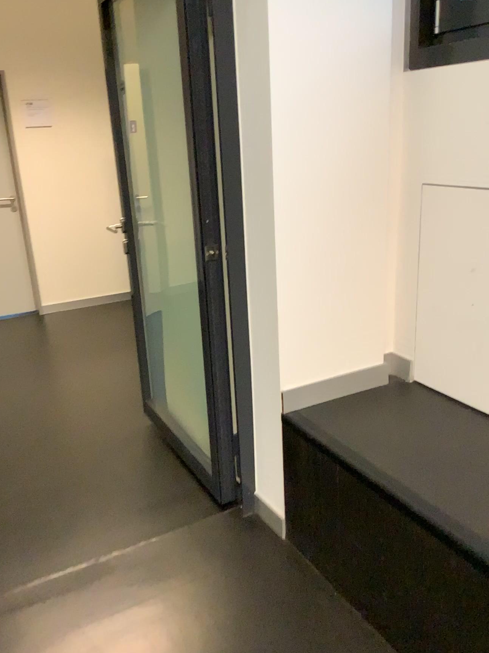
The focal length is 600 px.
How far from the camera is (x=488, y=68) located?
1.67 meters

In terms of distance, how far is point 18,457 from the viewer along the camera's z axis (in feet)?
9.58

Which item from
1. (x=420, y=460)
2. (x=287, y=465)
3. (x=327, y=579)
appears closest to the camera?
(x=420, y=460)

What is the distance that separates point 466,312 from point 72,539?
5.31ft

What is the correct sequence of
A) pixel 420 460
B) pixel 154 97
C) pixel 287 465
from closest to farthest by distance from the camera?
pixel 420 460, pixel 287 465, pixel 154 97

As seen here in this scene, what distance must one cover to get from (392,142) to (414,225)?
283 mm

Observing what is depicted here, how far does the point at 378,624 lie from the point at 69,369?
2881mm

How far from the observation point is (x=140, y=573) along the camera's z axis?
2.02 m

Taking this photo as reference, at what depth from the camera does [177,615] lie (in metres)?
1.82

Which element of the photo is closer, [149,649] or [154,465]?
[149,649]

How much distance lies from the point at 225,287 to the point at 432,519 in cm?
102

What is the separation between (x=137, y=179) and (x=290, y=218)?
1148 millimetres

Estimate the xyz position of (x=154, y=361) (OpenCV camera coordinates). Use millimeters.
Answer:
(-458, 175, 3060)

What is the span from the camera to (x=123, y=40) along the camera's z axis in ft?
8.42

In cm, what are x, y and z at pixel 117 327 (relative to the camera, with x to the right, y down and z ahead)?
(-104, 0, 493)

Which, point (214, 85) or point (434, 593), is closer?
point (434, 593)

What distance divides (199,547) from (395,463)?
833 mm

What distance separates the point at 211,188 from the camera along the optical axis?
2.00 metres

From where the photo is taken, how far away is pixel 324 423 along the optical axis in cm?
192

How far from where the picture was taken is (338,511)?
1.79 metres

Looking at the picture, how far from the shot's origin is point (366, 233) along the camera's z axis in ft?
6.51

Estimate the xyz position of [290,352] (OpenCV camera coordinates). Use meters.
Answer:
(0.15, 0.08, 1.95)

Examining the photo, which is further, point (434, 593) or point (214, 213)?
point (214, 213)
